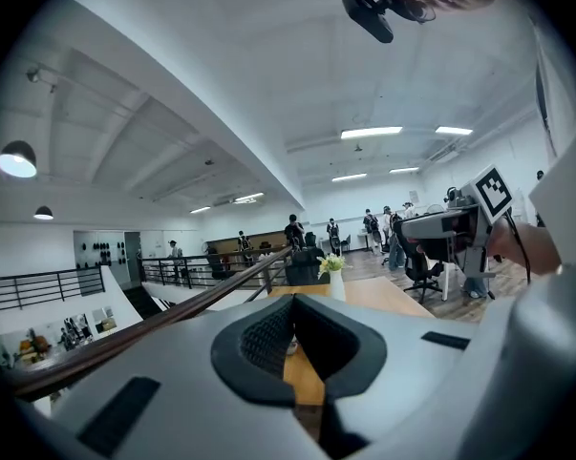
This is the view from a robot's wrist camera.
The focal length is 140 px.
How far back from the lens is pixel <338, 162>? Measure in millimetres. 4668 millimetres
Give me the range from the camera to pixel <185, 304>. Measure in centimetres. 54.6 centimetres
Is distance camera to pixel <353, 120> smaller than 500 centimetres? Yes
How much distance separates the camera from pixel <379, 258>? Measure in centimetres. 418.5 centimetres
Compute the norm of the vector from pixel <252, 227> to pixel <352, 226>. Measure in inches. 162.1 inches
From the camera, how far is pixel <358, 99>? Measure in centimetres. 202.3 centimetres
